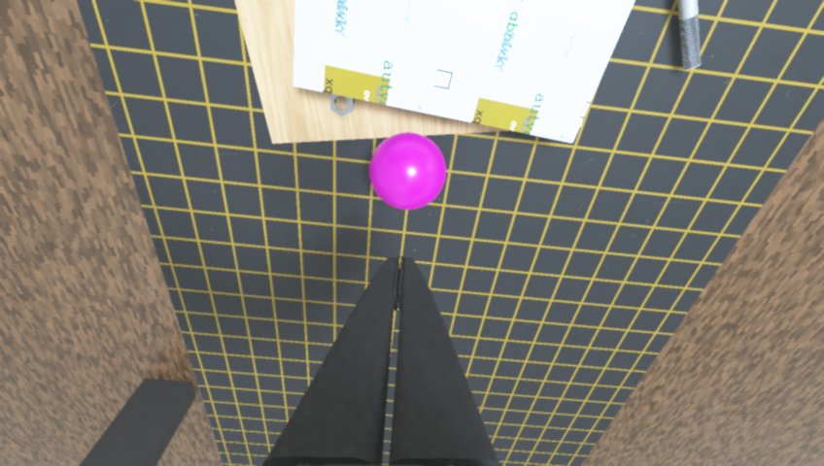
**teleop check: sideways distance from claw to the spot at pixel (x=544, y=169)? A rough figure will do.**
right: 13 centimeters

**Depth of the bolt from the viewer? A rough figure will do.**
27 centimeters

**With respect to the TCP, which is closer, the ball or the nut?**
the ball

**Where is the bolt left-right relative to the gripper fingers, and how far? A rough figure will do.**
right: 21 centimeters

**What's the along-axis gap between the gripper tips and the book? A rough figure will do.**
14 centimeters

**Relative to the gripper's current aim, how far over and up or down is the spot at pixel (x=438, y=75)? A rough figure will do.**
right: 2 centimeters; up: 8 centimeters

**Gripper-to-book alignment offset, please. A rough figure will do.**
right: 4 centimeters; up: 9 centimeters

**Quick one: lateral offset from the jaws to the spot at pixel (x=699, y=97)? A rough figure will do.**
right: 25 centimeters

